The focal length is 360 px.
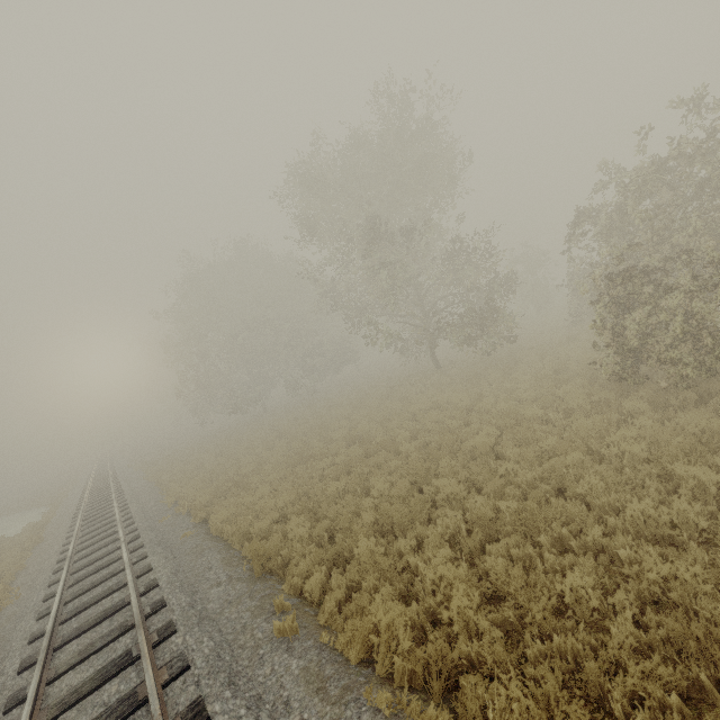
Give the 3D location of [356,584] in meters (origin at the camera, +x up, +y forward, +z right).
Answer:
(-4.20, 6.73, -0.07)

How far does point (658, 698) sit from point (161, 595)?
28.2ft

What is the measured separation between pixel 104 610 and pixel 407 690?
7.39 meters

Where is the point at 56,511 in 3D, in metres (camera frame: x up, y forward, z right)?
(-10.65, 25.34, -21.34)

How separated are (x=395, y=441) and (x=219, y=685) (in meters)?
9.55

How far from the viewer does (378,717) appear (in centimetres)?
386

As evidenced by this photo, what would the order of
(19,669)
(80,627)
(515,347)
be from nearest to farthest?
(19,669) → (80,627) → (515,347)

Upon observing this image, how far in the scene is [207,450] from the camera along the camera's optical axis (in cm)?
2850

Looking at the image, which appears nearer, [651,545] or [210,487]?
[651,545]

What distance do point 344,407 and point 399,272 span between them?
31.0ft

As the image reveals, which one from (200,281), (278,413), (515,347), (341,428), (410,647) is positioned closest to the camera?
(410,647)

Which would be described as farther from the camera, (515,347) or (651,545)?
(515,347)

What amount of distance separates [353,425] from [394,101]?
17.9 metres

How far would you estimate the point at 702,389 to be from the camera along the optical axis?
8.45m

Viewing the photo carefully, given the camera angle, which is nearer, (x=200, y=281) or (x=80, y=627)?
(x=80, y=627)

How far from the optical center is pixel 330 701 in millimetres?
4215

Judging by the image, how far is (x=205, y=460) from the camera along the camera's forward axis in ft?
79.4

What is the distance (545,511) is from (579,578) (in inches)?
73.0

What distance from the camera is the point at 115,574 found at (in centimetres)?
978

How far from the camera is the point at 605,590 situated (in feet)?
16.1

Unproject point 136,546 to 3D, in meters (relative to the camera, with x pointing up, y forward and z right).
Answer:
(-5.85, 11.31, -7.02)

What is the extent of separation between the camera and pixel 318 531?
867 cm
